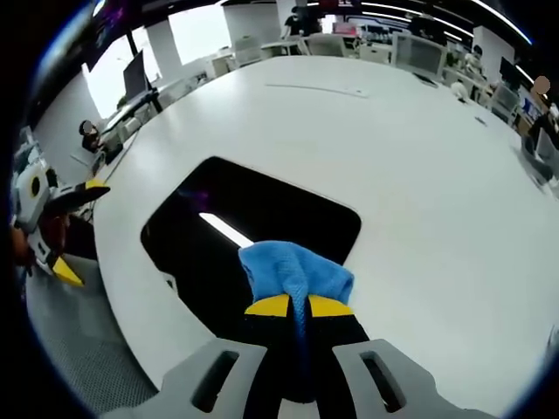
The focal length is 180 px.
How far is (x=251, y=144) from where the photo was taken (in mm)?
257

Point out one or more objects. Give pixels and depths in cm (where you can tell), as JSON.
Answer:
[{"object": "blue cloth", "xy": [295, 271], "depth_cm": 11.9}, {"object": "mirror", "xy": [252, 227]}]

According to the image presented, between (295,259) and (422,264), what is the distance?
0.116 metres

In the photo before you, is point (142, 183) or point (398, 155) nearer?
point (398, 155)

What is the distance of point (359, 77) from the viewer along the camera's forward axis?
0.433 meters

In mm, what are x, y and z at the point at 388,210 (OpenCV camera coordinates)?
(97, -3, 167)

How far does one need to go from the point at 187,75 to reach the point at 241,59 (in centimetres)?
208.6

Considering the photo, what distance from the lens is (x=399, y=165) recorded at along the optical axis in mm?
199

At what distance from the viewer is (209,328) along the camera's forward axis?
0.121 meters

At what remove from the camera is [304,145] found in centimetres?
23.8

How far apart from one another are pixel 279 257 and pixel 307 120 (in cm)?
24.3

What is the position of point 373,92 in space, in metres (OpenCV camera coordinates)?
(0.203, -0.300, 0.348)

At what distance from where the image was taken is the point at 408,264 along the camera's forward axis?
0.134m

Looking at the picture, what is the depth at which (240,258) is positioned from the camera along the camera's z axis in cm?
13.5

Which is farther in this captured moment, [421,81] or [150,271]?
[421,81]

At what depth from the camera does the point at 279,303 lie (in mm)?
94

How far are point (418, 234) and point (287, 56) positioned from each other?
1.208 m

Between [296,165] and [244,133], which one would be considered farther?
[244,133]
